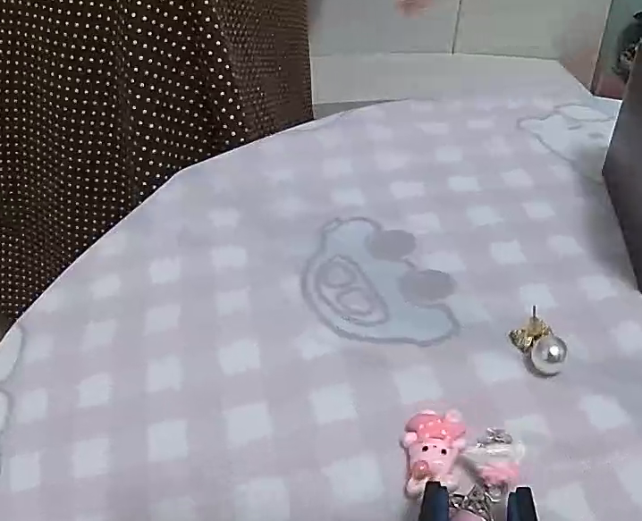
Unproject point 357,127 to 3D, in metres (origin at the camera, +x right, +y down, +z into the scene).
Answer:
(0.015, -0.065, 0.266)

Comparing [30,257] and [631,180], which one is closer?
[631,180]

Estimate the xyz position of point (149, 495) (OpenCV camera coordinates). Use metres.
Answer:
(-0.048, 0.058, 0.130)

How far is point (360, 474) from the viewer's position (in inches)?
5.09

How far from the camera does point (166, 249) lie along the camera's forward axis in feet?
0.68

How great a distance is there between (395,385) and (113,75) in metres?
0.48

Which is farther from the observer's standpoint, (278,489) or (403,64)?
(403,64)

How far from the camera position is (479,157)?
9.48 inches

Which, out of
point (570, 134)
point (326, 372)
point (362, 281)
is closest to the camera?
point (326, 372)

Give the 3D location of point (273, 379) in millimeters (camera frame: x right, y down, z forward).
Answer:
(-14, 33, 155)

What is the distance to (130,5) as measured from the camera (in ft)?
1.48

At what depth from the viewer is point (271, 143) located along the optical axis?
0.26 metres

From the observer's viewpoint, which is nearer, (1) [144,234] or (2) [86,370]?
(2) [86,370]

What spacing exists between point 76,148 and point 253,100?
204 mm

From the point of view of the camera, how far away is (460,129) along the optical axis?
261 millimetres

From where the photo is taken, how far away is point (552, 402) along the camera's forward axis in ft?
0.46

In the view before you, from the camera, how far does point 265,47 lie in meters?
0.69

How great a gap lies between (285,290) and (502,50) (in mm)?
1266

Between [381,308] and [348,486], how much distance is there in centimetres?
6.2

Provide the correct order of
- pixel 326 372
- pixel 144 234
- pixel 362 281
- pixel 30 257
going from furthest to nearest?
pixel 30 257 > pixel 144 234 > pixel 362 281 > pixel 326 372

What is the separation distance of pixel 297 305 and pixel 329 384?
34 millimetres

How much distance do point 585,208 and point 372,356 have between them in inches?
4.63

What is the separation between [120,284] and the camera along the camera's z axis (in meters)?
0.19
